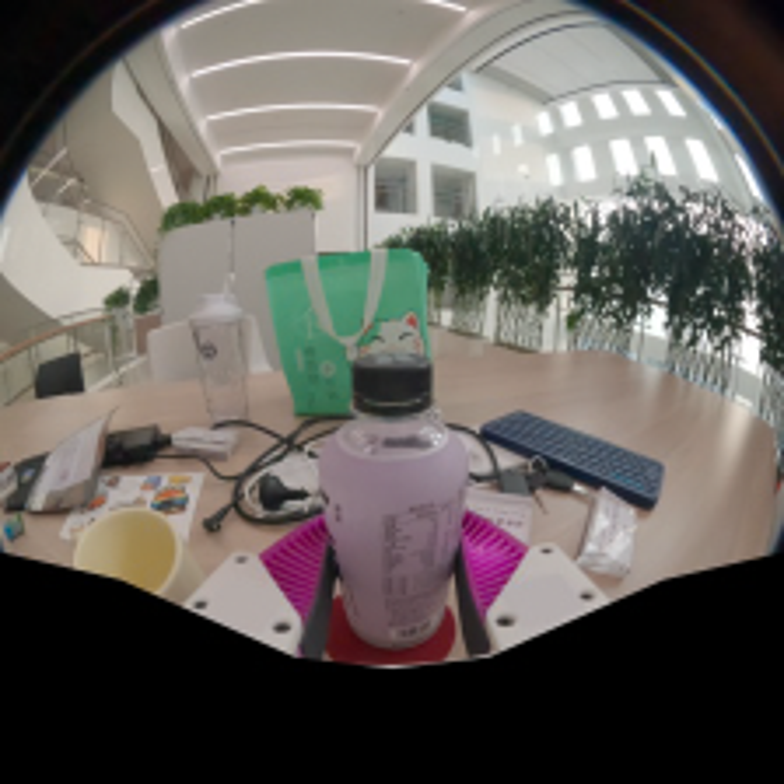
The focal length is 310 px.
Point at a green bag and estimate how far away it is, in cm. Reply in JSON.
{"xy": [327, 313], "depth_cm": 44.1}
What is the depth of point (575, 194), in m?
3.010
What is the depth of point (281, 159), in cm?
471.9
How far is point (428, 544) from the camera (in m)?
0.092
